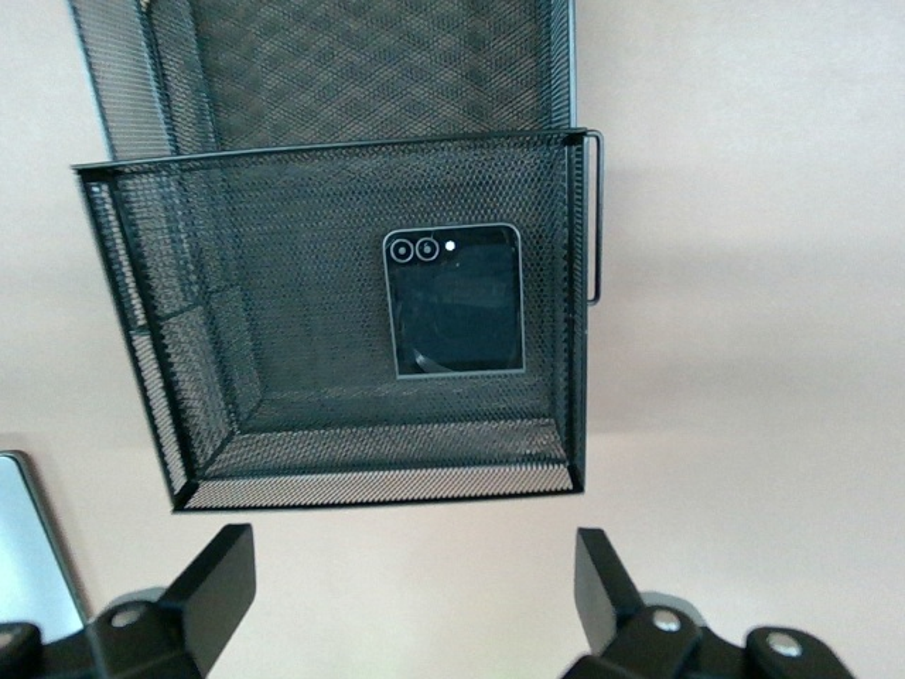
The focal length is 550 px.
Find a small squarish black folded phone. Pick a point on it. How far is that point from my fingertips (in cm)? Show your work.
Where the fingertips would meet: pixel (420, 540), depth ≈ 16.4 cm
Small squarish black folded phone: pixel (454, 300), depth ≈ 29.1 cm
Ahead = object depth - fingertip depth = 29.1 - 16.4 = 12.7 cm
Right of the fingertips ≈ 1.0 cm
Down from the fingertips ≈ -8.1 cm
Total distance = sqrt(ahead^2 + right^2 + down^2) = sqrt(12.7^2 + 1.0^2 + (-8.1)^2) = 15.1 cm
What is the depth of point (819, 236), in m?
0.416
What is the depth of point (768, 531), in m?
0.504
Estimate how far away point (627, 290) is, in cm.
43.2
